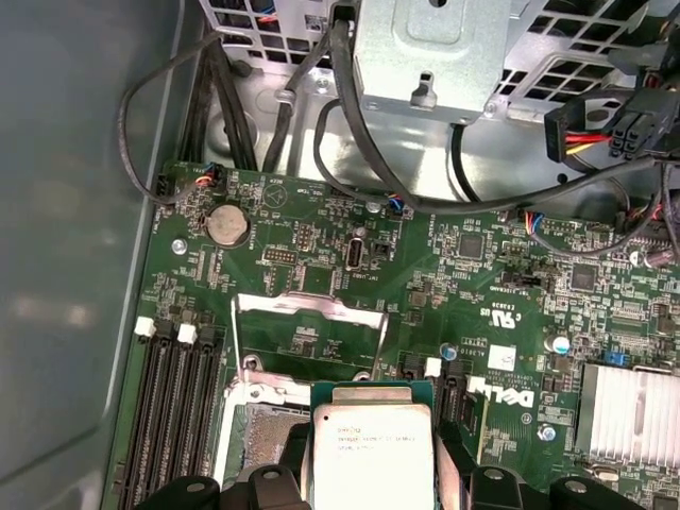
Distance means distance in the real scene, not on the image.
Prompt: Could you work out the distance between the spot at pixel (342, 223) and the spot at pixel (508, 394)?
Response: Around 11.8 cm, point to point.

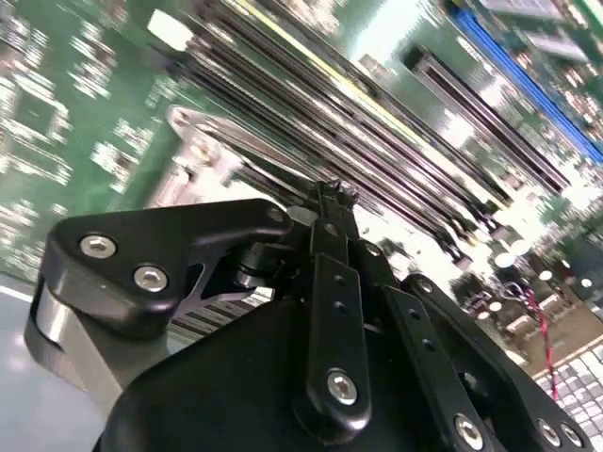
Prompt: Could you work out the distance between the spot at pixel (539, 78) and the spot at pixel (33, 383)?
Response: Around 22.8 cm, point to point.

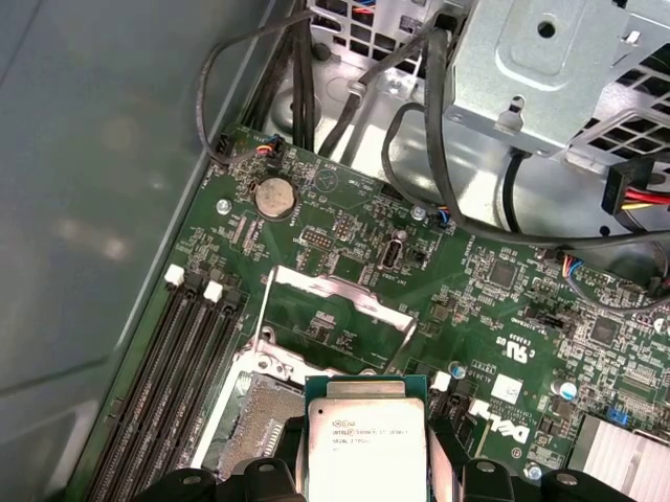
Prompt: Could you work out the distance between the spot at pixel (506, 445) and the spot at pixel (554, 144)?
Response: Around 14.9 cm, point to point.

